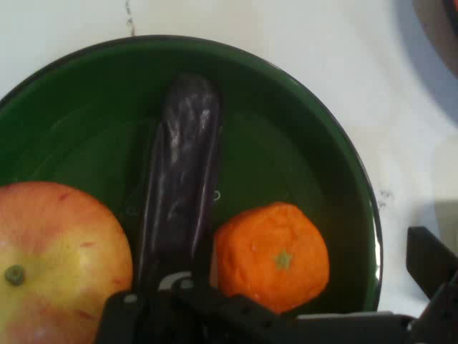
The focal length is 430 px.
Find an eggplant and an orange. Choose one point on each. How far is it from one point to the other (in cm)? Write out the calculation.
Eggplant: at (179, 179), depth ~ 21.5 cm
Orange: at (272, 256), depth ~ 19.8 cm
Difference in the image plane ~ 5.7 cm
Depth difference = 21.5 - 19.8 = 1.7 cm
Total distance = sqrt(difference in the image plane**2 + depth difference**2) = sqrt(5.7**2 + 1.7**2) = 5.9 cm
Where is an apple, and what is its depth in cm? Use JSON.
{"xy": [57, 258], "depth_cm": 16.7}
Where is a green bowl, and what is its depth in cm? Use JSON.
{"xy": [300, 143], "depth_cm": 25.1}
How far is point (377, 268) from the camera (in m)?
0.223
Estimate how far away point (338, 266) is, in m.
0.237
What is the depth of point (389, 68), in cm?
28.7
